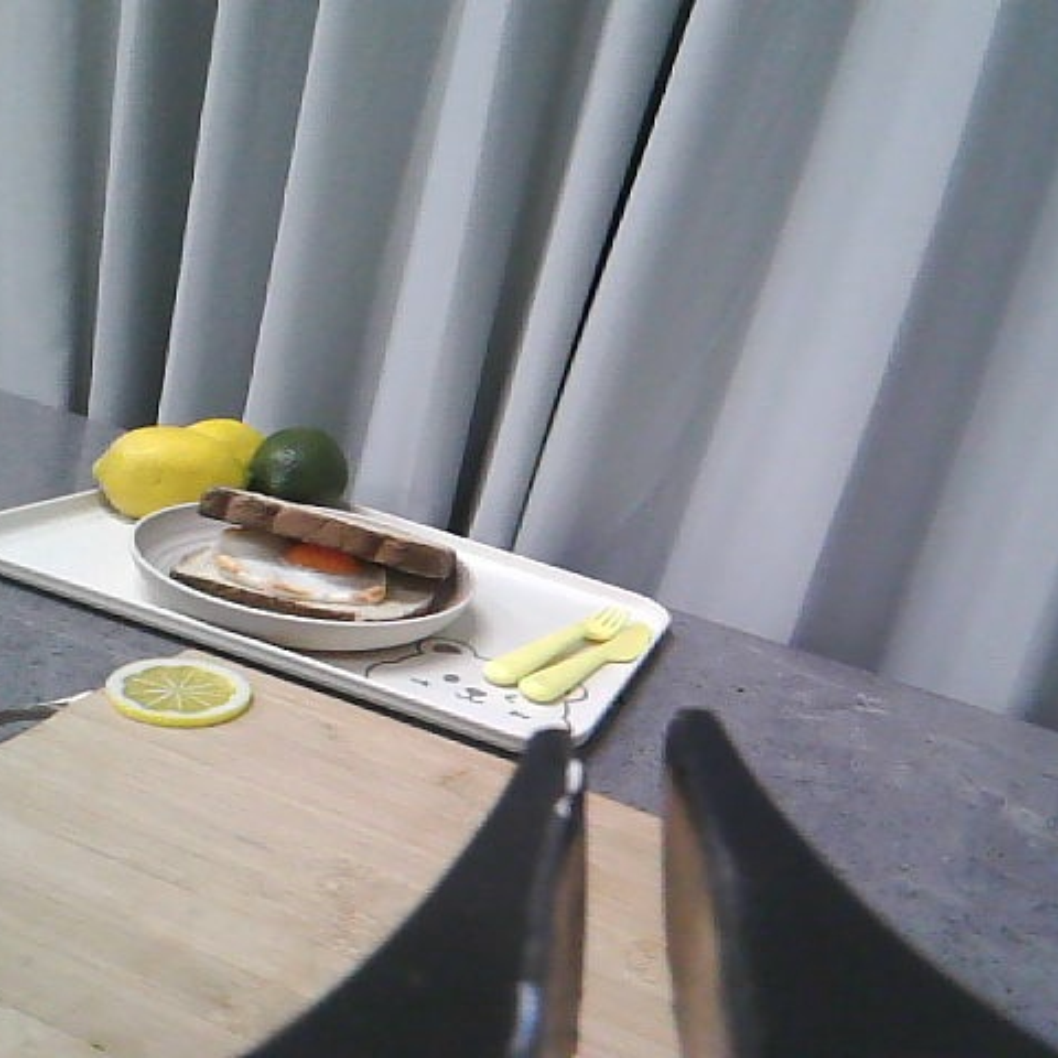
the sandwich at (283,556) distance to camera: 0.630 m
the sandwich at (283,556) overall length: 0.139 m
the sandwich at (283,556)_width: 0.063 m
lens-to-tray at (62,545) distance: 0.646 m
less depth (the wooden cutting board at (137,887) vs the bread at (342,530)): The wooden cutting board
